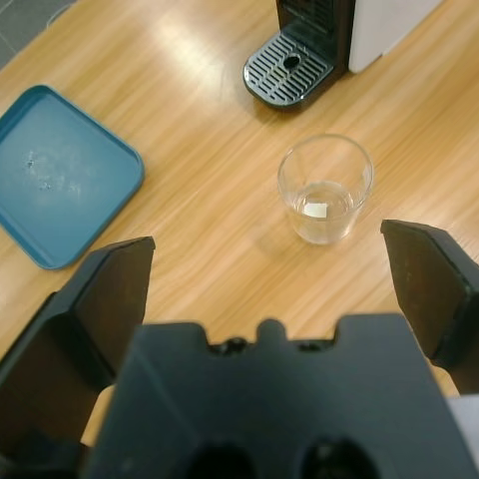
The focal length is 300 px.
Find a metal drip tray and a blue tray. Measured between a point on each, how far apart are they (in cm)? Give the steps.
Metal drip tray: pixel (284, 70), depth ≈ 31.8 cm
Blue tray: pixel (49, 172), depth ≈ 36.9 cm
Gap across the image ≈ 30.6 cm
Depth gap = 36.9 − 31.8 = 5.1 cm
Total distance = √(gap across the image² + depth gap²) = √(30.6² + 5.1²) = 31.0 cm
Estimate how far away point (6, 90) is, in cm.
41.7
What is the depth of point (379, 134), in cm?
31.3
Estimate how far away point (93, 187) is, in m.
0.35
